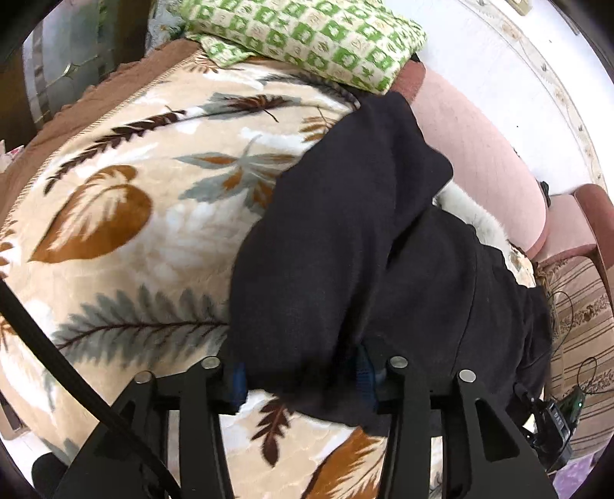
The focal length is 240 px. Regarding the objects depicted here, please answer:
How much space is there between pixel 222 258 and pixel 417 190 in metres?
0.174

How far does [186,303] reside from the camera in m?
0.177

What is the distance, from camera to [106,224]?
0.158m

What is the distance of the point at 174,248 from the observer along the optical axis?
19.0cm

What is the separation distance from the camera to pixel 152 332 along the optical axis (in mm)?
154

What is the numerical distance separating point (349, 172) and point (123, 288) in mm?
198

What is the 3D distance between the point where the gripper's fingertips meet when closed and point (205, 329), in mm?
98

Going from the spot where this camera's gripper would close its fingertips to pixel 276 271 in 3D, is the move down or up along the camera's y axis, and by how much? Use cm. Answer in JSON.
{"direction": "up", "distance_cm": 2.8}

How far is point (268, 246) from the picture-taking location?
0.111 metres

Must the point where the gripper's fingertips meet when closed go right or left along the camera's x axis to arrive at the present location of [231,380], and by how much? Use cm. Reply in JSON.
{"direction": "left", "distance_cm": 2.6}

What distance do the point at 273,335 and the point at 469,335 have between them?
16.0 centimetres

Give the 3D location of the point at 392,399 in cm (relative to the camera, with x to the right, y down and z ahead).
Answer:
(2.8, 4.7, 6.3)

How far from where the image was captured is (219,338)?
179 millimetres

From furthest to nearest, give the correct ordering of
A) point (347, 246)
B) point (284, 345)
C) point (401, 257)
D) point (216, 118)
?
point (216, 118), point (401, 257), point (347, 246), point (284, 345)

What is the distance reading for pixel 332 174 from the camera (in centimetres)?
13.0

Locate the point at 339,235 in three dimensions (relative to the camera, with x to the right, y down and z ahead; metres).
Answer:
(0.017, -0.011, 0.116)

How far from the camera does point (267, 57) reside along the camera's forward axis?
0.366 m

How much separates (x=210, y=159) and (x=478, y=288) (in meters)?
0.314

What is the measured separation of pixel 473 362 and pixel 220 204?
28.3 cm

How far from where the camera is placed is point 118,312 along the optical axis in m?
0.146

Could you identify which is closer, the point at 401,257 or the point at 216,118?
the point at 401,257

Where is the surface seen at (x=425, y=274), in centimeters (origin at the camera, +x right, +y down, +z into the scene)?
(8.8, 1.3, 15.8)

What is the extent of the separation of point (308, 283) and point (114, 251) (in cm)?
18.1

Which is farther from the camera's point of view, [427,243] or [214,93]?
[214,93]

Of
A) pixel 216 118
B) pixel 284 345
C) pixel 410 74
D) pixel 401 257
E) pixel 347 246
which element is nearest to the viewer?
pixel 284 345

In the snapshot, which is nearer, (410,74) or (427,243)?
(427,243)

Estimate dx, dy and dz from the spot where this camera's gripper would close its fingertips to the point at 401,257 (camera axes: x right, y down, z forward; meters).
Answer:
(0.068, -0.034, 0.026)
